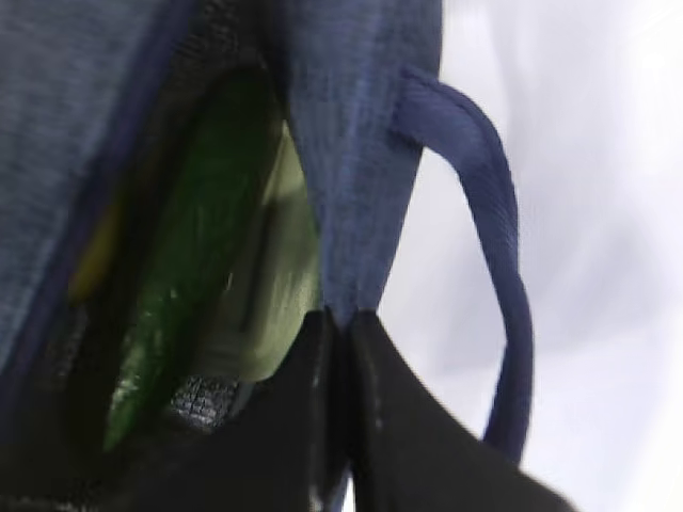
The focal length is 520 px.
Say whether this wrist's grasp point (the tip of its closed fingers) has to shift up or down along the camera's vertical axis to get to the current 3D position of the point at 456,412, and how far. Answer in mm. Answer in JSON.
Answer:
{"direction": "down", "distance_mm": 82}

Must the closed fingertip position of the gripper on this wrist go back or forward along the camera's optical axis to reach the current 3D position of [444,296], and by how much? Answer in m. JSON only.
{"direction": "forward", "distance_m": 0.197}

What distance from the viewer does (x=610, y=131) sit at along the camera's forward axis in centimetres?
31.3

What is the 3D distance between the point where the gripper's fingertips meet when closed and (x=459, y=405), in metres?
0.227

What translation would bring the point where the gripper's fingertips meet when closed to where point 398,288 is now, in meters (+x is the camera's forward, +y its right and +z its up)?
(0.196, 0.034, -0.006)

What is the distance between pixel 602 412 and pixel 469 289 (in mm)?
113

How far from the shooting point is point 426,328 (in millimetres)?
319

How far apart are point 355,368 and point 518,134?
0.831ft

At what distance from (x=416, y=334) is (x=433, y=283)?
3.3cm

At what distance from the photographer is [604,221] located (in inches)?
12.39

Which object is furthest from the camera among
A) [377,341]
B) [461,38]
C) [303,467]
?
[461,38]

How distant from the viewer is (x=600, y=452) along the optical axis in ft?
1.068

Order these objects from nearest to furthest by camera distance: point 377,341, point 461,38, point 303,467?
1. point 303,467
2. point 377,341
3. point 461,38

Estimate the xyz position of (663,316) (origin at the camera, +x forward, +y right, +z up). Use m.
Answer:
(0.320, 0.193, -0.048)

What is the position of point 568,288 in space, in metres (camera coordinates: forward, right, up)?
(0.317, 0.135, -0.031)

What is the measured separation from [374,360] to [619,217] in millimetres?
275

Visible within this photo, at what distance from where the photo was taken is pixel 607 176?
0.314m

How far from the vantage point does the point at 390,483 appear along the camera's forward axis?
6.0cm

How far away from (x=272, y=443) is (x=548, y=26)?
0.311 meters

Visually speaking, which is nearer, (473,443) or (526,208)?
(473,443)

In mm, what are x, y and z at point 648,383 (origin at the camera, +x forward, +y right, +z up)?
(324, 186, -90)

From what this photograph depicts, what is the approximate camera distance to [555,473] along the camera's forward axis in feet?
1.069

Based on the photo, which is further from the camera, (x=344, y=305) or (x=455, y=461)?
(x=344, y=305)

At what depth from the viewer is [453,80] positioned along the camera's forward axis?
30.9 cm

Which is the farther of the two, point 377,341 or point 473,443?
point 377,341

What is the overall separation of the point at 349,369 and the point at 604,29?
11.59 inches

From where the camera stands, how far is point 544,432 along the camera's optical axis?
32.4cm
